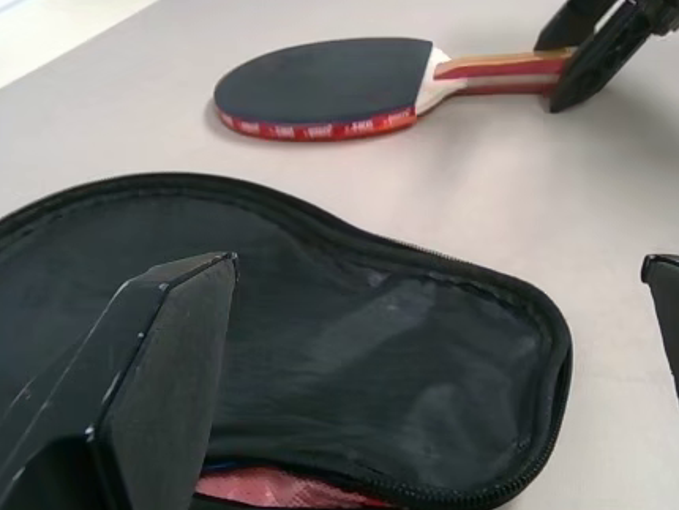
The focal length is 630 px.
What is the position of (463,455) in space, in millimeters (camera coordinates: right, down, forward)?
(38, 61, 191)

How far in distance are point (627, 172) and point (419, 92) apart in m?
0.143

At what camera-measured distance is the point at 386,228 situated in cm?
30.8

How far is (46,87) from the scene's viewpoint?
543mm

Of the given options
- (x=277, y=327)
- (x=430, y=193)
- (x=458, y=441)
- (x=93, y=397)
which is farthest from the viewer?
(x=430, y=193)

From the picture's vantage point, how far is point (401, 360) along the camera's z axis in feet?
0.751

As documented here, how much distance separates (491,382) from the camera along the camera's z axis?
0.215 m

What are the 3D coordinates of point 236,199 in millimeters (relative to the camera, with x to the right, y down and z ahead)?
(-53, -29, 333)

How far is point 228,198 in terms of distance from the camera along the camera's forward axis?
13.23 inches

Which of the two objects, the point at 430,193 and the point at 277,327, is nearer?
the point at 277,327

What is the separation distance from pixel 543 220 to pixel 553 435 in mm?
130

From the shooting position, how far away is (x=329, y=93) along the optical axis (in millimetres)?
419

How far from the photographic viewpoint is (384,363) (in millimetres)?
229

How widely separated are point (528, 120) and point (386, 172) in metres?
0.099

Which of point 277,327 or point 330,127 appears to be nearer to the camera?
point 277,327

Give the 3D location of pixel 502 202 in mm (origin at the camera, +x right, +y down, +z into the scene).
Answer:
(82, -26, 310)

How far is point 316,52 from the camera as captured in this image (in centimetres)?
49.0

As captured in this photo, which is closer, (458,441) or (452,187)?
(458,441)

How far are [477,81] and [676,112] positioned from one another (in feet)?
0.410

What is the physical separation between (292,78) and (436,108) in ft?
0.366

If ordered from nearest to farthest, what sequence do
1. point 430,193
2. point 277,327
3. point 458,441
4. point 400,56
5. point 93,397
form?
point 93,397 < point 458,441 < point 277,327 < point 430,193 < point 400,56

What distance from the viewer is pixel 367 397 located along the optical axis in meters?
0.216

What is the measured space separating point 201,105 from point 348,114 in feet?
0.444
